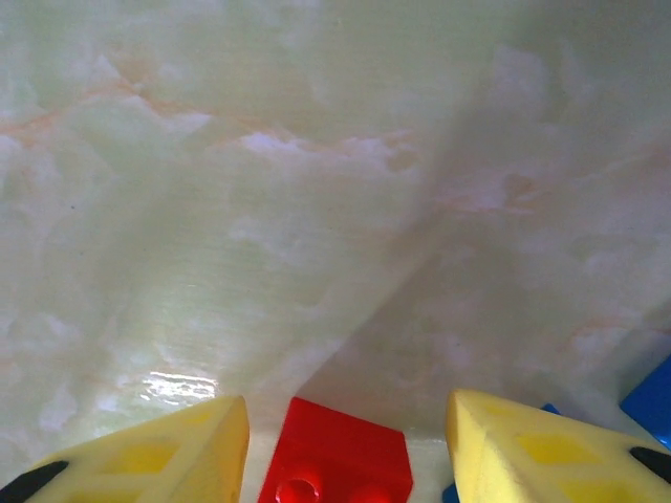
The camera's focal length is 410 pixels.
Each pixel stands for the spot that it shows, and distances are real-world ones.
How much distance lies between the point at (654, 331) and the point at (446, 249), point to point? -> The point at (654, 331) and the point at (446, 249) sit about 5.6 centimetres from each other.
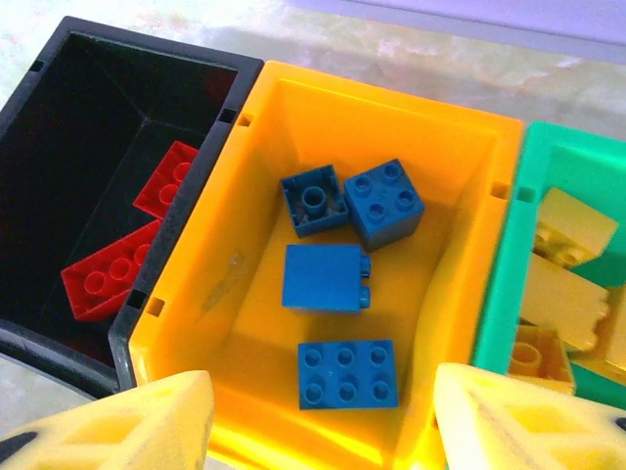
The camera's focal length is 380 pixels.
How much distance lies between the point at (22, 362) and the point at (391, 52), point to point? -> The point at (22, 362) and the point at (391, 52) sit about 29.5 centimetres from each other.
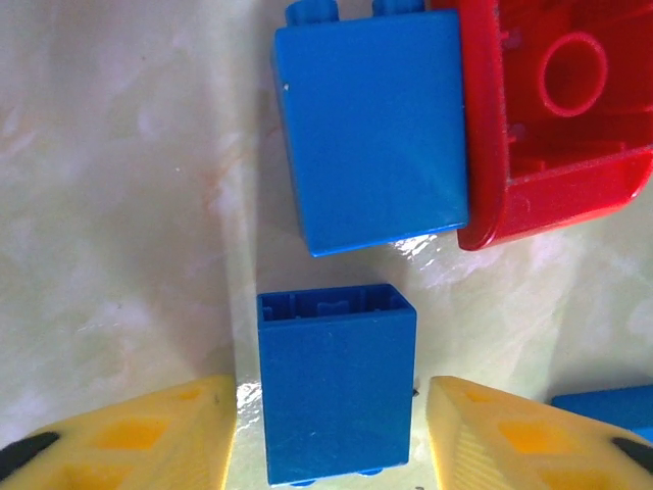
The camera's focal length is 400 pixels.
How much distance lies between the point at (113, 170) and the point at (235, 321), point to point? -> The point at (113, 170) and the point at (235, 321) sit about 4.0 centimetres from each other.
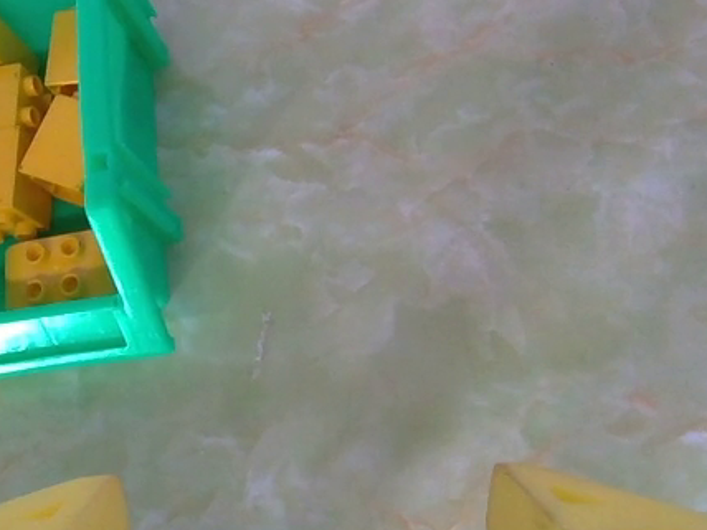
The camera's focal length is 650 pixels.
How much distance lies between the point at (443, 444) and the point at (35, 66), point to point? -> The point at (443, 444) and the point at (35, 66) sit about 25.9 centimetres from each other.
